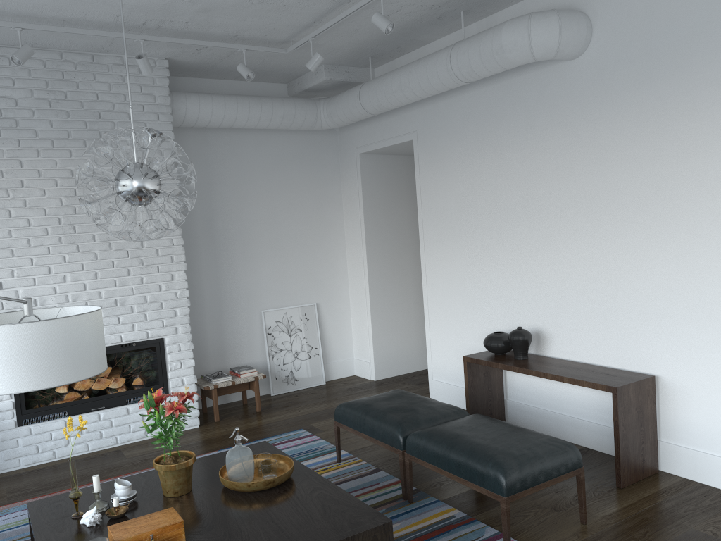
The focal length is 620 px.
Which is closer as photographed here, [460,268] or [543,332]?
[543,332]

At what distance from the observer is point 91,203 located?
2835 millimetres

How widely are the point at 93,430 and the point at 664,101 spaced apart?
480 cm

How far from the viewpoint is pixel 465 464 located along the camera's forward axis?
3256 millimetres

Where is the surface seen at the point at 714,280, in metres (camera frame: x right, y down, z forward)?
(2.02, 0.05, 3.57)

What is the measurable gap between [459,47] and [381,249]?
2682 mm

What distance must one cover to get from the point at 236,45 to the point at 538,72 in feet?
7.63

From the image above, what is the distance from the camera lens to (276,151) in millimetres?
6527

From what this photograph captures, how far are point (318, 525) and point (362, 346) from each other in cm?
424

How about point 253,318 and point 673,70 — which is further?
point 253,318

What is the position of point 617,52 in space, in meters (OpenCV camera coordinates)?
(1.62, -1.38, 3.94)

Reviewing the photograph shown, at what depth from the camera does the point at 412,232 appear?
7.00 metres

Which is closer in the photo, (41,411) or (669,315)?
(669,315)

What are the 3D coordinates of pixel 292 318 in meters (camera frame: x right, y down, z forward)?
(-0.72, 0.51, 6.63)

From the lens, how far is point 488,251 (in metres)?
5.09

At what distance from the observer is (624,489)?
147 inches

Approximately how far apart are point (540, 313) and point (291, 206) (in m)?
3.02

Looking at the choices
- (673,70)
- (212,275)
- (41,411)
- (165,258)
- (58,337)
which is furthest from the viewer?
(212,275)

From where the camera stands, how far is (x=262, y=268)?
21.2ft

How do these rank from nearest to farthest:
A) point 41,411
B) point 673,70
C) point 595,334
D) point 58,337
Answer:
point 58,337 → point 673,70 → point 595,334 → point 41,411

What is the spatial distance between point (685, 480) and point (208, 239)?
4.49 meters

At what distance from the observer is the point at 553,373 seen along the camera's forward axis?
411 cm

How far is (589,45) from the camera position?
13.5 feet
